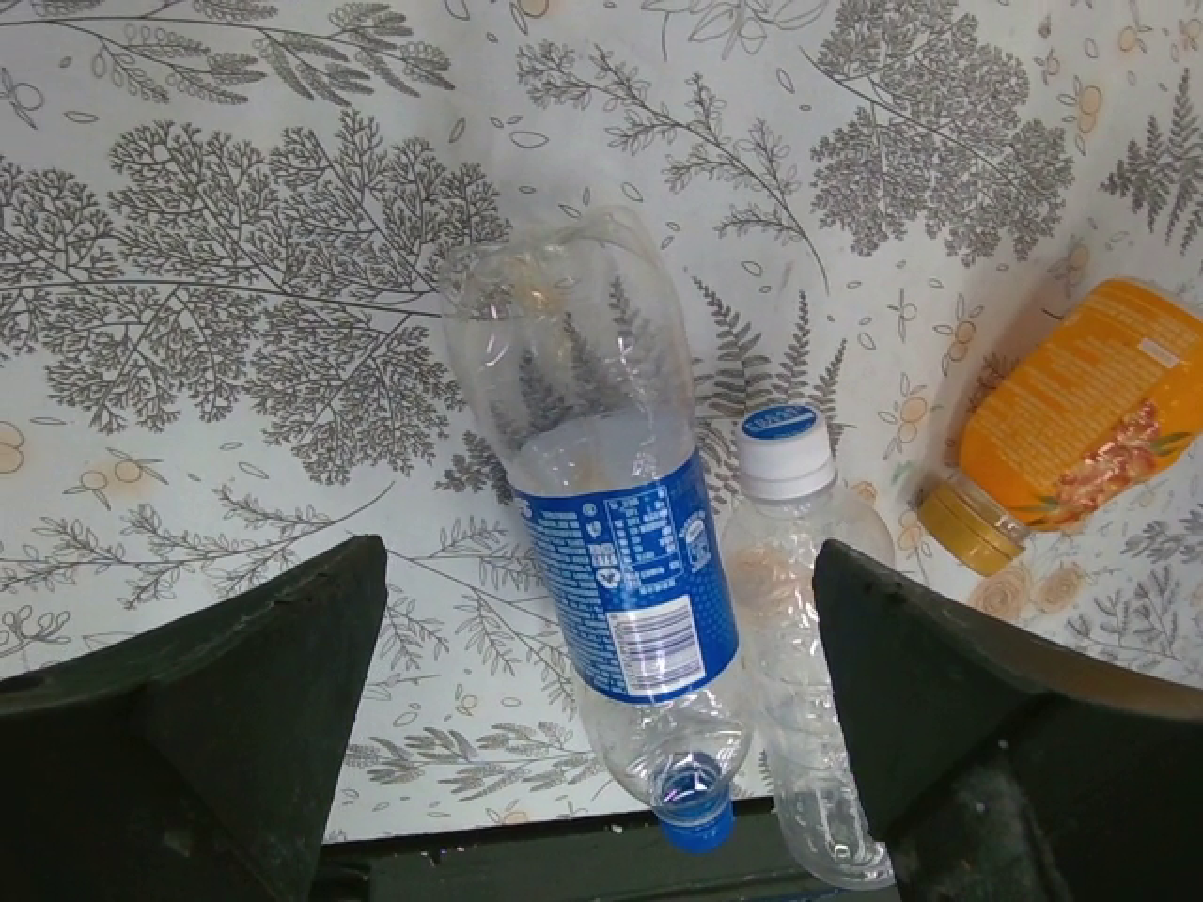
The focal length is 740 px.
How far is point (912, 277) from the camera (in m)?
0.28
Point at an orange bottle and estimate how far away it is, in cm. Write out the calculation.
Position in the image: (1100, 408)
Edge pixels: (1011, 373), (1126, 486)
Size in the image = √((1126 - 1011)² + (486 - 373)²) = 161 px
Actual size ≈ 5.7 cm
Distance = focal length × actual size / size in the image = 740 × 5.7 / 161 = 26.2 cm
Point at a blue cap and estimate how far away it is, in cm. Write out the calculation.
Position in the image: (707, 835)
Edge pixels: (671, 841), (731, 815)
Size in the image = √((731 - 671)² + (841 - 815)²) = 65 px
Actual size ≈ 2.5 cm
Distance = focal length × actual size / size in the image = 740 × 2.5 / 65 = 28.5 cm
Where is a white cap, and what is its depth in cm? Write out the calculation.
Position in the image: (782, 442)
Edge pixels: (783, 404), (789, 498)
Size in the image = √((789 - 783)² + (498 - 404)²) = 94 px
Actual size ≈ 3.2 cm
Distance = focal length × actual size / size in the image = 740 × 3.2 / 94 = 25.2 cm
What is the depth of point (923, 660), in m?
0.10
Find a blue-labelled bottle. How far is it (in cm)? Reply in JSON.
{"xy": [566, 327], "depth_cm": 22.7}
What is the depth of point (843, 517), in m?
0.25
